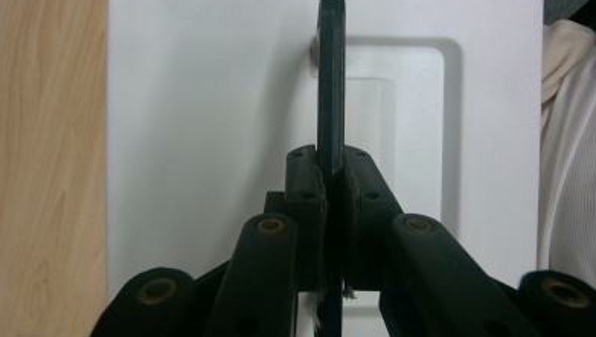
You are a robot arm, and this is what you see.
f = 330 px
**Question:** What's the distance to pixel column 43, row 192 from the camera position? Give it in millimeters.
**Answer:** Approximately 346mm

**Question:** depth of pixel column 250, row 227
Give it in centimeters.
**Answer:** Approximately 7.3cm

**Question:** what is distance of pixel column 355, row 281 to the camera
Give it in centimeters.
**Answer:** Approximately 8.1cm

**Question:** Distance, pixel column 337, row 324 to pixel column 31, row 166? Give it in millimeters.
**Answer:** Approximately 394mm

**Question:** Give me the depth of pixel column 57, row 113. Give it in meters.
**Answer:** Approximately 0.348m

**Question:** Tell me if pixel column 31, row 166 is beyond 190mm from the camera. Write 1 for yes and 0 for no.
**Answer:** 1

